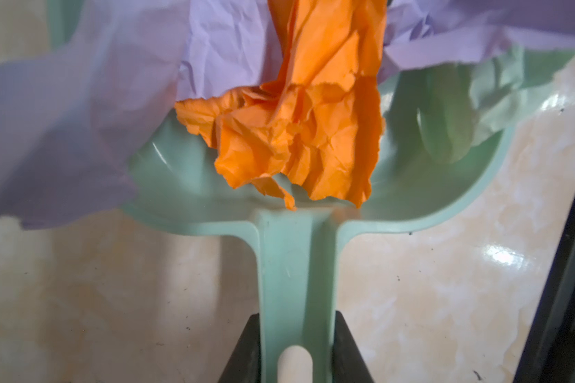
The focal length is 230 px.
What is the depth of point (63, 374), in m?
0.111
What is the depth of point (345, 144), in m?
0.079
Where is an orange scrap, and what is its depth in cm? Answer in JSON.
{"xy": [300, 126], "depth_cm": 7.5}
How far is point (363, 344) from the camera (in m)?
0.123
